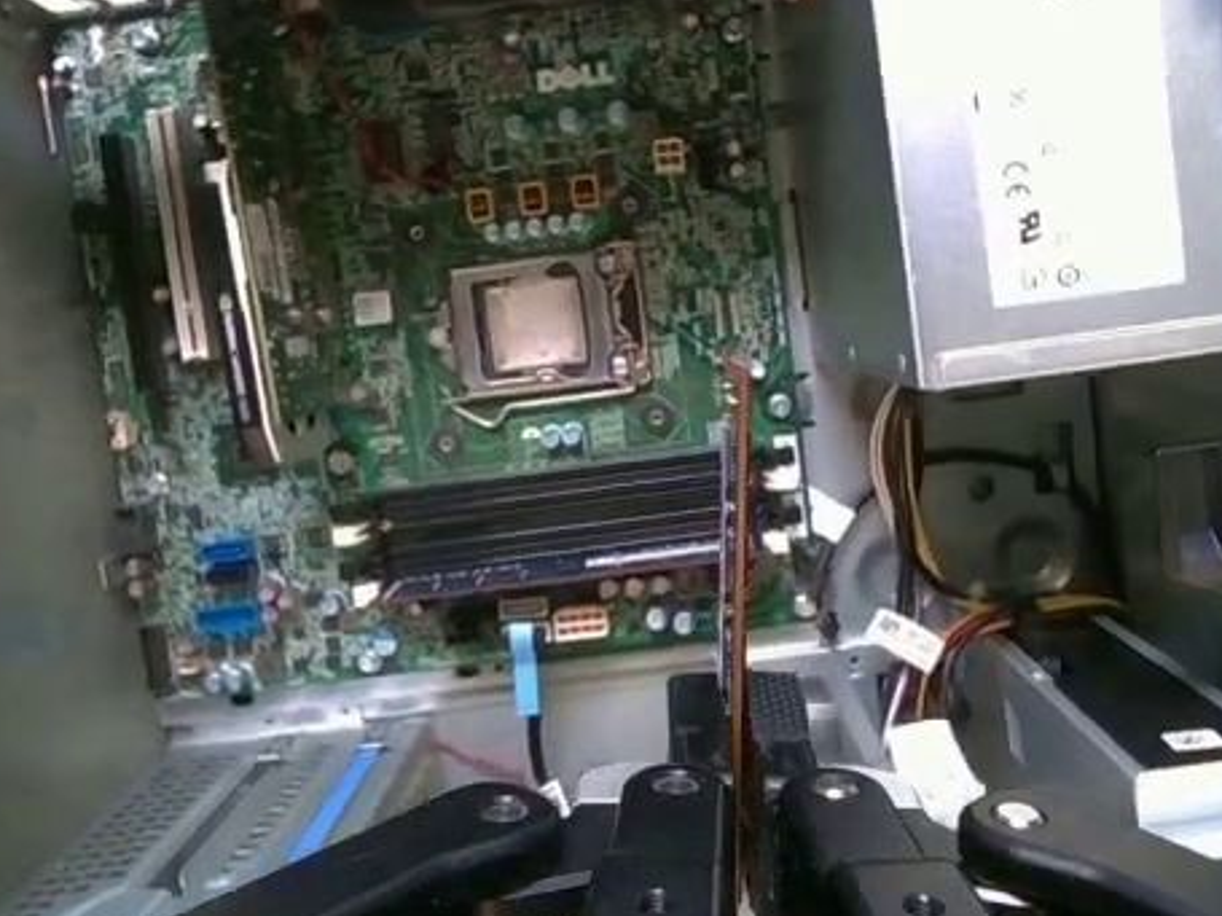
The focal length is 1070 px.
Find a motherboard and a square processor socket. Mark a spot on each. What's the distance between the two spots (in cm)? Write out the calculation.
Motherboard: pixel (433, 280), depth ≈ 37.6 cm
Square processor socket: pixel (551, 323), depth ≈ 37.1 cm
Gap in the image plane ≈ 4.5 cm
Depth gap = 37.6 - 37.1 = 0.5 cm
Straight-line distance = √(gap in the image plane² + depth gap²) = √(4.5² + 0.5²) = 4.5 cm
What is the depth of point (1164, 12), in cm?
22.8
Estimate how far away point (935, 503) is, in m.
0.389
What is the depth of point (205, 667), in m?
0.384
